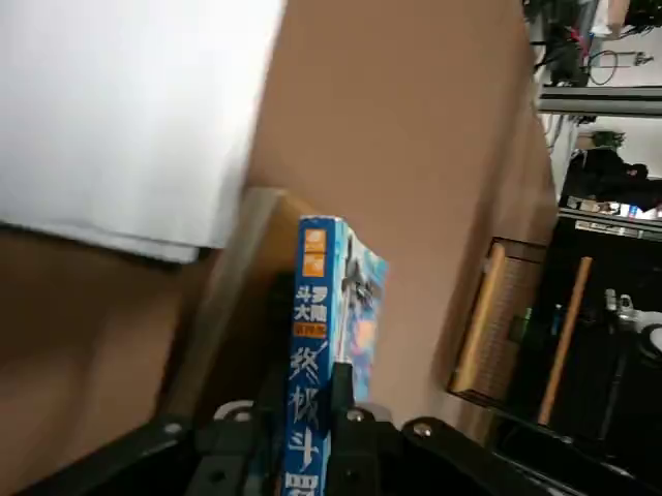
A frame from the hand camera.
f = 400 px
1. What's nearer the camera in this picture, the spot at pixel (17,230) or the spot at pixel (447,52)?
The spot at pixel (17,230).
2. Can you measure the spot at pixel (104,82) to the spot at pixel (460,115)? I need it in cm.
About 40.2 cm.
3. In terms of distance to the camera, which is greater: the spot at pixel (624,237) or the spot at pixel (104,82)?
The spot at pixel (624,237).
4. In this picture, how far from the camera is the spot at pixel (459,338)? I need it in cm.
About 70.4 cm.
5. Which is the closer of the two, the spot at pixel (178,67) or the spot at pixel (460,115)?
The spot at pixel (178,67).
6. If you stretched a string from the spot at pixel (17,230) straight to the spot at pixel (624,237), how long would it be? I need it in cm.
About 203.9 cm.
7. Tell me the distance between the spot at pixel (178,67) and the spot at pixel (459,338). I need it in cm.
About 65.3 cm.
